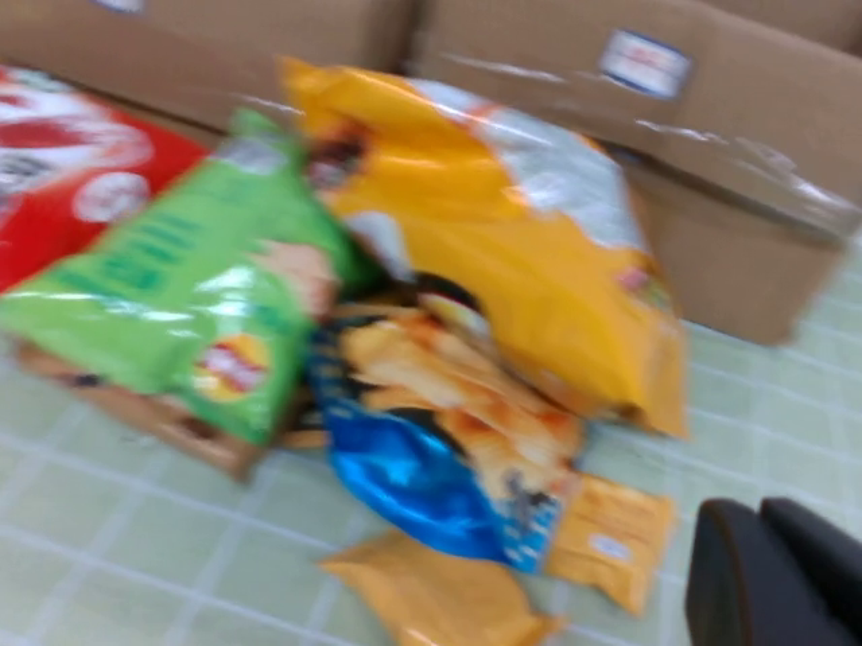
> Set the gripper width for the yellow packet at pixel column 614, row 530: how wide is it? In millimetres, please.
47 mm
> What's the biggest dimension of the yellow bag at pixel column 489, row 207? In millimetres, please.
212 mm
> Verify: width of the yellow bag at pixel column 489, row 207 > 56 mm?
Yes
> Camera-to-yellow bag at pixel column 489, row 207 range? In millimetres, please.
346 mm
